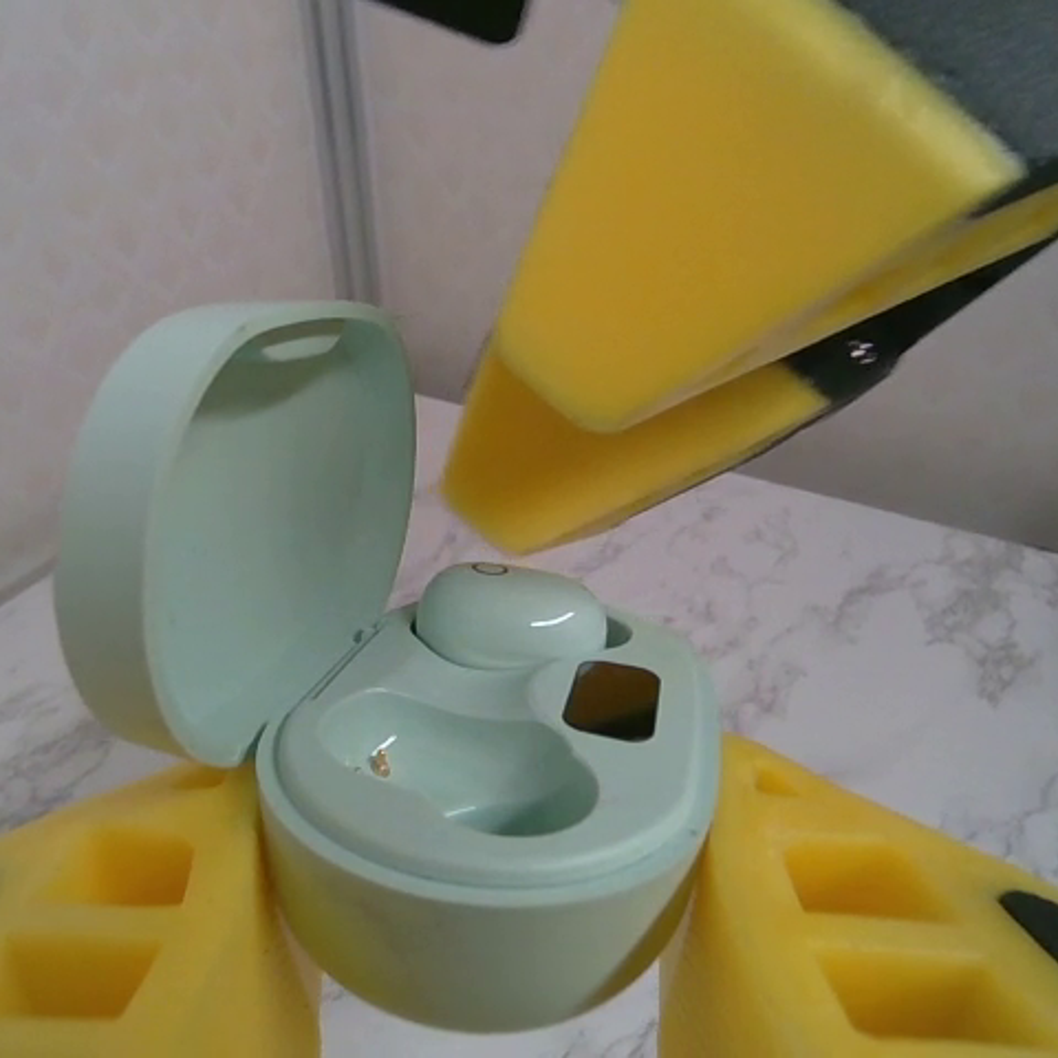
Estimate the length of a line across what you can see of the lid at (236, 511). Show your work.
Real size ≈ 3.7 cm
Edges: (203, 761), (264, 302)
Size in pixels = √((264 − 203)² + (761 − 302)²) = 463 px
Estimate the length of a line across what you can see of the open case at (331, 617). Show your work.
Real size ≈ 5.9 cm
Edges: (109, 376), (647, 961)
Size in pixels = √((647 − 109)² + (961 − 376)²) = 795 px
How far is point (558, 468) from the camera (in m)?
0.118
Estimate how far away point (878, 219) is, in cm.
6.4
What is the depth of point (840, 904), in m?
0.067
